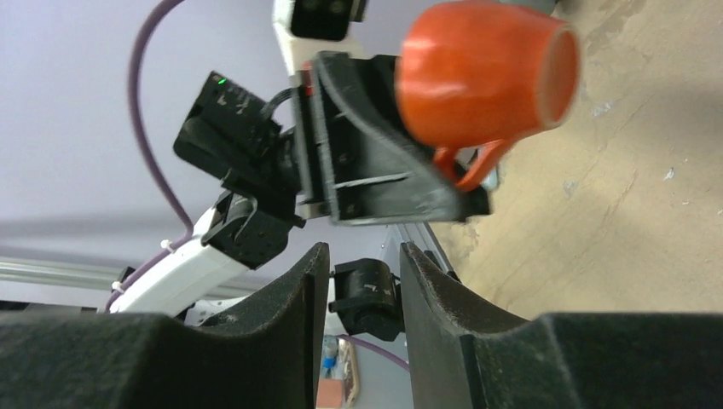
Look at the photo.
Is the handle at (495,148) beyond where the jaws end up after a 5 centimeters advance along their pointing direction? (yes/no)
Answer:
No
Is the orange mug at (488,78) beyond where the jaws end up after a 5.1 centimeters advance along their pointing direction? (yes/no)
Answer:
No
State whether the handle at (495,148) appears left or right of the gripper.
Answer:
Right
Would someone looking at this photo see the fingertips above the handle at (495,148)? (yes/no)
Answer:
No
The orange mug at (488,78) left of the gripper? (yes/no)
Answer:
No
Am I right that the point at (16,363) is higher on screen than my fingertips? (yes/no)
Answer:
No
